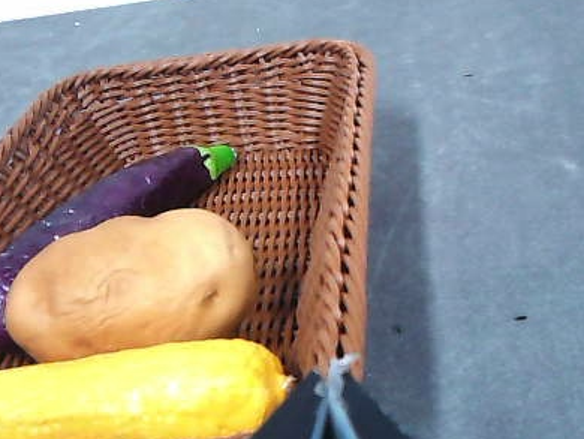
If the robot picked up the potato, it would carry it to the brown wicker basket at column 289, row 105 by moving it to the right in the frame.
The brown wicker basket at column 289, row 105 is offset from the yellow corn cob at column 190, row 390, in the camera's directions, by 0.019 meters to the right, 0.132 meters up and 0.185 meters forward.
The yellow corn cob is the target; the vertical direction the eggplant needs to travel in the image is down.
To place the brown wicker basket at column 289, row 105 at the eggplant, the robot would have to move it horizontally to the left in the image.
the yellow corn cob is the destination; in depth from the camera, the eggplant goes closer
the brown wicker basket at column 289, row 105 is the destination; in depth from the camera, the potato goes farther
